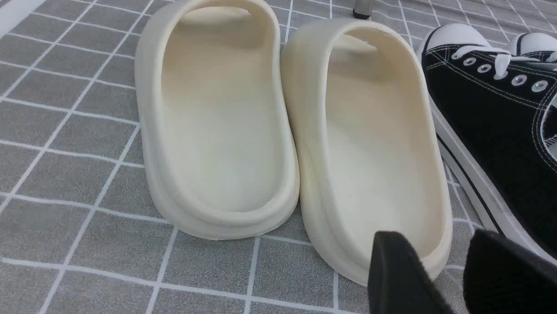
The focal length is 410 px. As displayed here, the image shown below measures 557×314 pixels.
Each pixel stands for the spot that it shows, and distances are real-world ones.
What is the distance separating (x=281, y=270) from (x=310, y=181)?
0.054 m

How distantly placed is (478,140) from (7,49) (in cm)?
36.4

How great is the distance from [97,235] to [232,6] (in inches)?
6.73

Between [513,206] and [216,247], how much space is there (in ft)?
0.610

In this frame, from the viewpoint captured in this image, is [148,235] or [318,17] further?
[318,17]

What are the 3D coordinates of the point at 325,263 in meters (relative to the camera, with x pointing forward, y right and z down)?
(0.237, 0.027, 0.062)

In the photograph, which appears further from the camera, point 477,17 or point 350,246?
point 477,17

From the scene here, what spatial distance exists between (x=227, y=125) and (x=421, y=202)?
13.4 cm

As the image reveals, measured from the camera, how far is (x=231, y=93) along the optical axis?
298mm

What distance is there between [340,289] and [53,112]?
8.82 inches

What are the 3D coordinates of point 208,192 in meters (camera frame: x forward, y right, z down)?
(0.233, -0.040, 0.020)

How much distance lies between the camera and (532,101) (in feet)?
0.848

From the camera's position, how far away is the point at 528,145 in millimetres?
255

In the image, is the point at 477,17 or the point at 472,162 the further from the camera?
the point at 477,17

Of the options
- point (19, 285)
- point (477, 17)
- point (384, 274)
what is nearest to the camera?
point (384, 274)

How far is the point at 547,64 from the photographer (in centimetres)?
27.3

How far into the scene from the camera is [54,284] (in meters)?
0.201

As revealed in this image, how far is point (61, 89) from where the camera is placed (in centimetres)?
30.4

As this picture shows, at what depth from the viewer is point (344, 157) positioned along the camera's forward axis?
27.9cm

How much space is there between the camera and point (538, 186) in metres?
0.246

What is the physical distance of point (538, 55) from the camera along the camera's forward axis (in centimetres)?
30.0

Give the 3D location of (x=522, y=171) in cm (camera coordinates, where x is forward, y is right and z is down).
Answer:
(25.6, 15.2, 0.9)

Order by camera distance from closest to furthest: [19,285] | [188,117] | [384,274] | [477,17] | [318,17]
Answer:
[384,274]
[19,285]
[188,117]
[318,17]
[477,17]
